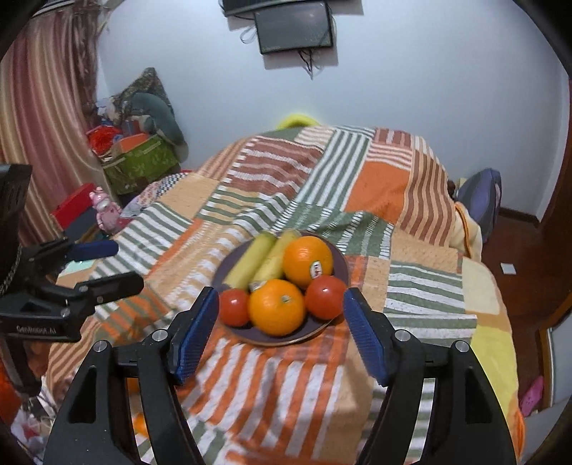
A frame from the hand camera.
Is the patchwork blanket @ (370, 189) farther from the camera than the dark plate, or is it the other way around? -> The patchwork blanket.
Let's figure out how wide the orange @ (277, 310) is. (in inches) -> About 2.4 inches.
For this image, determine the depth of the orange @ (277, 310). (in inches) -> About 8.7 inches.
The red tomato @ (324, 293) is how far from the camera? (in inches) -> About 8.7 inches.
